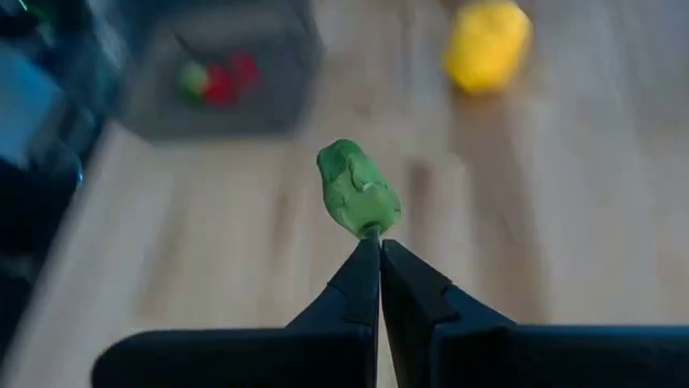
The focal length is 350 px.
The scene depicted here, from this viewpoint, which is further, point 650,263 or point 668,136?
point 668,136

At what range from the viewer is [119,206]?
329 mm

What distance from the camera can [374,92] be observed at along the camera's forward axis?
0.30m

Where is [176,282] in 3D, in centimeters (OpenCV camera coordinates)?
(-13.4, 7.0, 28.0)

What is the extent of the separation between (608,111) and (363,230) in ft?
0.74

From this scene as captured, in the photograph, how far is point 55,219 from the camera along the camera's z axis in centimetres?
34.5

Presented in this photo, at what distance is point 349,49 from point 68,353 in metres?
0.35

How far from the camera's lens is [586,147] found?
233 millimetres

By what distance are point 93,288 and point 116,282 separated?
0.075ft

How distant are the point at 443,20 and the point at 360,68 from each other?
8.6cm

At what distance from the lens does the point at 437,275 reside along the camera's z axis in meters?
0.08

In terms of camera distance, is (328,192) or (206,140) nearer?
(328,192)

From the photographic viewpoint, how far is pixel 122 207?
1.076 feet

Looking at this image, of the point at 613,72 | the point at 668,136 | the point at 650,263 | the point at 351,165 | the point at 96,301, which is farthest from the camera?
the point at 96,301

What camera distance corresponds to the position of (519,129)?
0.826ft

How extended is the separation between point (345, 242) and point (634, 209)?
7.25 inches

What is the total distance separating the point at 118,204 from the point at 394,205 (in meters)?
0.31

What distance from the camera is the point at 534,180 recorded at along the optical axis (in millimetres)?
235

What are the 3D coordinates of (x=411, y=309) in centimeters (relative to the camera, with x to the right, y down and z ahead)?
(1.4, 2.4, 7.2)

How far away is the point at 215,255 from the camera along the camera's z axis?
0.28 meters

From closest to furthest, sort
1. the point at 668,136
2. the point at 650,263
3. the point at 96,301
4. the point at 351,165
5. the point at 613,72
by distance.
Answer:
1. the point at 351,165
2. the point at 650,263
3. the point at 668,136
4. the point at 613,72
5. the point at 96,301

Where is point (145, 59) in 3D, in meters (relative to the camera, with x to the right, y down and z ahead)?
(-0.230, -0.156, 0.409)

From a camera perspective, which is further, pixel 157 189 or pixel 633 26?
pixel 157 189
